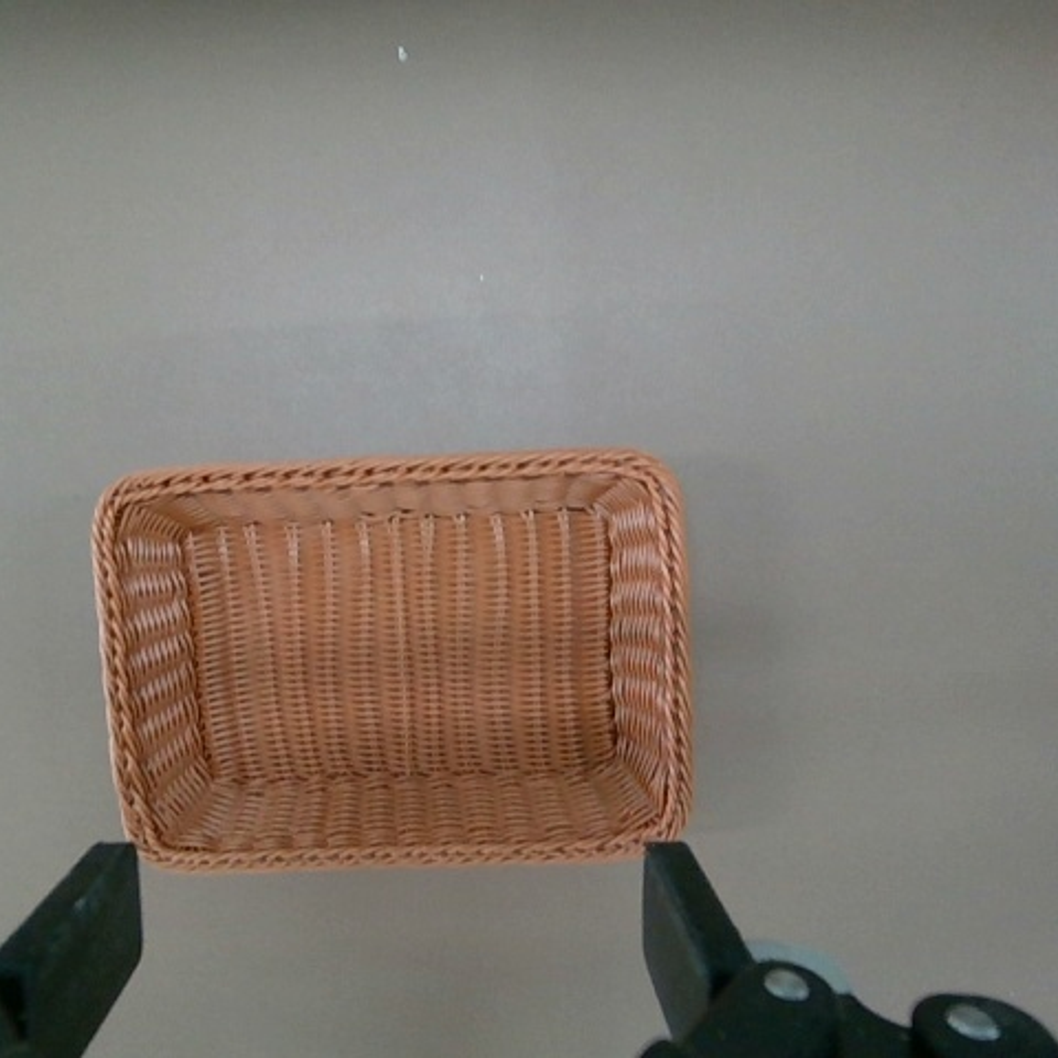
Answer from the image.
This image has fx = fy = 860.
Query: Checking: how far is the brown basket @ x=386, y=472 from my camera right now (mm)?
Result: ~489 mm.
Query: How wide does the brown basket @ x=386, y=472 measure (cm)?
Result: ~23.8 cm.
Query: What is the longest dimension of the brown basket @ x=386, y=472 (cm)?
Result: ~34.3 cm.
